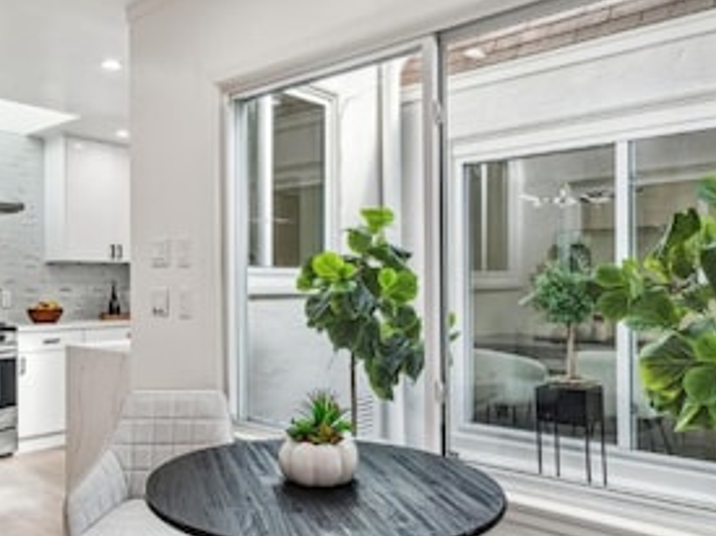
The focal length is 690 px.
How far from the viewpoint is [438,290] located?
2.18 m

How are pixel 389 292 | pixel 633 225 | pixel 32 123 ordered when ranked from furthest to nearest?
pixel 32 123, pixel 389 292, pixel 633 225

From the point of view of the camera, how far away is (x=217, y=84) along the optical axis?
2.64 meters

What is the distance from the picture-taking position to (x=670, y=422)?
1.88 meters

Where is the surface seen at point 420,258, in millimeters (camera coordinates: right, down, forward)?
(178, -27, 2235)

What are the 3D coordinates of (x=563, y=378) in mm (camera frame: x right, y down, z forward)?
(565, 318, 2064)

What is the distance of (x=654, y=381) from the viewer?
1.88 m

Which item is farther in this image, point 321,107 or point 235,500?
point 321,107

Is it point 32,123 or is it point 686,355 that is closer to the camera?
point 686,355

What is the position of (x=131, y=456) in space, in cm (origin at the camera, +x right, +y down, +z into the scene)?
(-81, 66, 233)

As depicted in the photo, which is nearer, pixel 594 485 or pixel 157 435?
pixel 594 485

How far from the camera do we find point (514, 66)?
215 centimetres

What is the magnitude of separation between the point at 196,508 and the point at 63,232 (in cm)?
436

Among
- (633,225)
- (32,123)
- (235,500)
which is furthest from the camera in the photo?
(32,123)

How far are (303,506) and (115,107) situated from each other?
3.83 metres

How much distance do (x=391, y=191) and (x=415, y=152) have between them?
0.59 ft

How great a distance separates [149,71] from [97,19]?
1.62ft

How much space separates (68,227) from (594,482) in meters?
4.54

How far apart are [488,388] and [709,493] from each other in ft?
2.01

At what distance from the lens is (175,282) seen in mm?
2806

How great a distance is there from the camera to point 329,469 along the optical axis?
68.3 inches

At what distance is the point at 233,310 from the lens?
270 centimetres

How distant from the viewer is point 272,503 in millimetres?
1599
